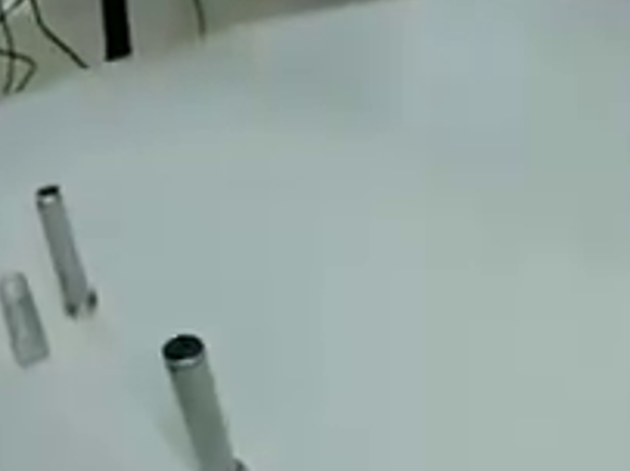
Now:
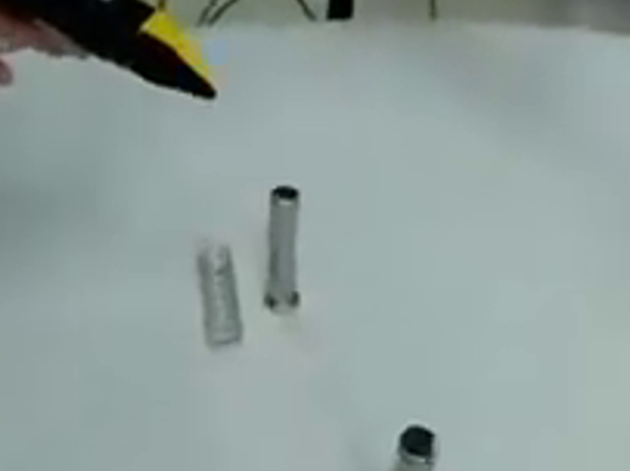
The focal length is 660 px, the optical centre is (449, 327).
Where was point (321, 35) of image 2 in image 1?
[98, 76]
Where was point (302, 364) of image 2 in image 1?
[108, 357]
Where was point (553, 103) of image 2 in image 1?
[329, 70]
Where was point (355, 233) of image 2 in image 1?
[145, 228]
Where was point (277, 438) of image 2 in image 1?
[95, 425]
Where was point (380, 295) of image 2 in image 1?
[176, 272]
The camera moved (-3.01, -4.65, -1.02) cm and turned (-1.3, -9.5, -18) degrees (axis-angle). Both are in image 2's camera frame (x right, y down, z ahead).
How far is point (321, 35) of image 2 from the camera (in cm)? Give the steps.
Same point in image 1: (98, 76)
Lens distortion: too large to triangulate
Estimated depth ≈ 54.8 cm
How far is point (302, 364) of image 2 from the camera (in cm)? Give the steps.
Same point in image 1: (108, 357)
Lens distortion: too large to triangulate
Estimated depth ≈ 26.7 cm
